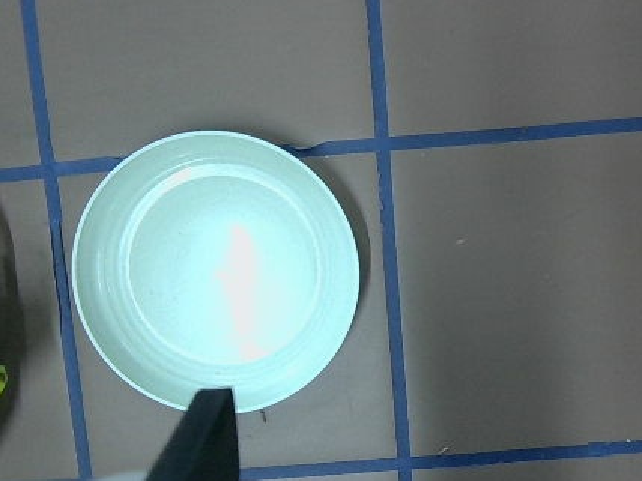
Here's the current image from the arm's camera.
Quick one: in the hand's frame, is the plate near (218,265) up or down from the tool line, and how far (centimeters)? Down: 5.5 cm
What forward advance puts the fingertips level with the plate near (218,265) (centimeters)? 33.3 cm
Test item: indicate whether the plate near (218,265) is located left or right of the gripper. Left
